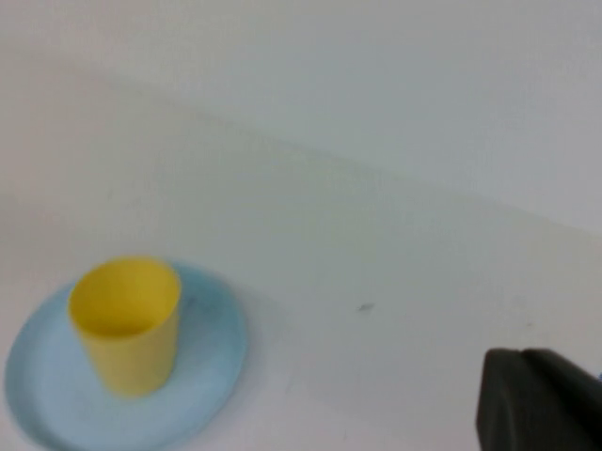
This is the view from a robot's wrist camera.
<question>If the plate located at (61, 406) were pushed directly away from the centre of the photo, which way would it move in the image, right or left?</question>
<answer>Left.</answer>
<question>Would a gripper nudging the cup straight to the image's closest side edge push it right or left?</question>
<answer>Left.</answer>
